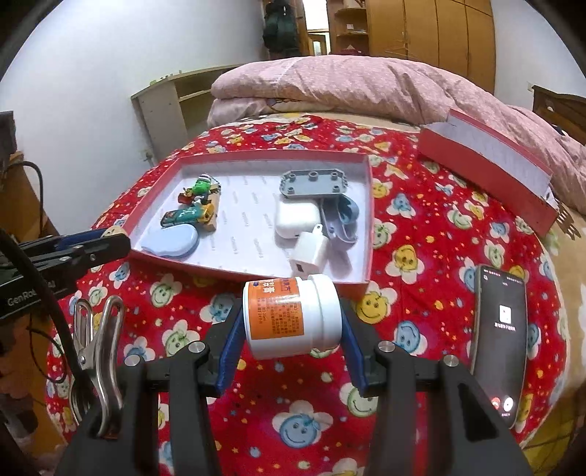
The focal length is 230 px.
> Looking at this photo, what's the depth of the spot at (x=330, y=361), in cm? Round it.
15 centimeters.
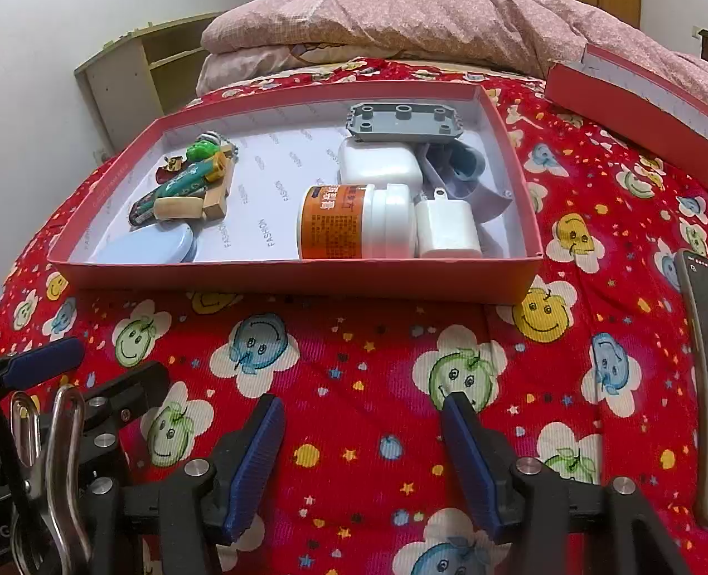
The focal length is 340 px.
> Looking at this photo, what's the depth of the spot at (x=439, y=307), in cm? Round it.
14 centimeters.
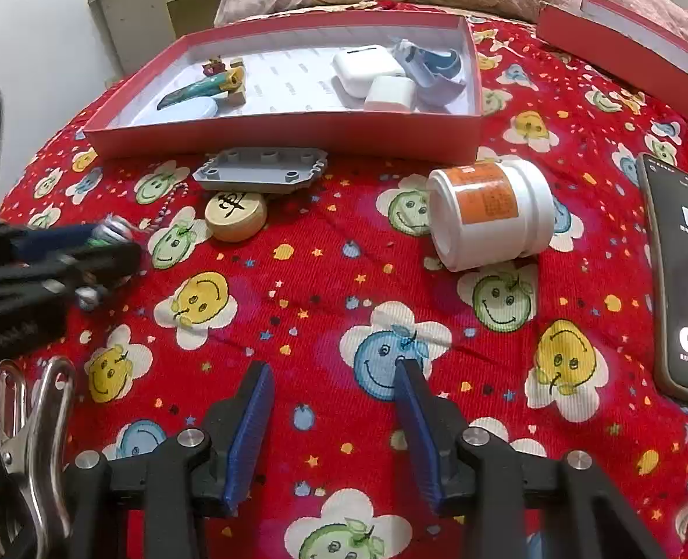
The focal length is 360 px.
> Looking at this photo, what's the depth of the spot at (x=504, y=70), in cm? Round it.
23 centimeters.
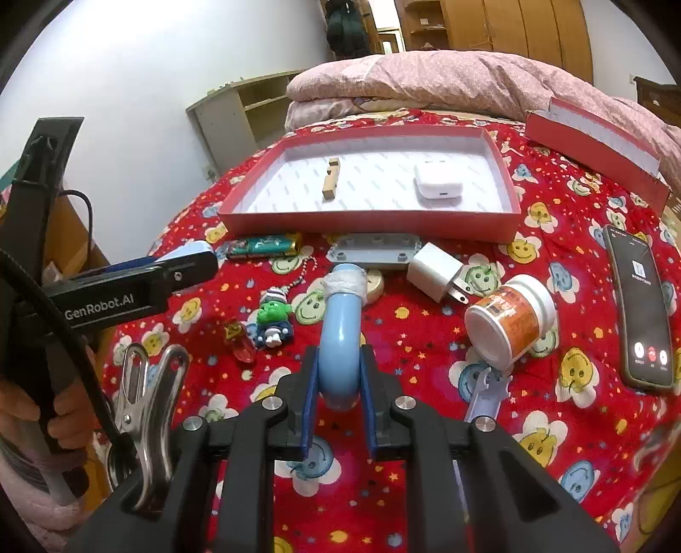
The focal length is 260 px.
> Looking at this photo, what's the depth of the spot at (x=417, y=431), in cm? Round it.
6 centimeters.
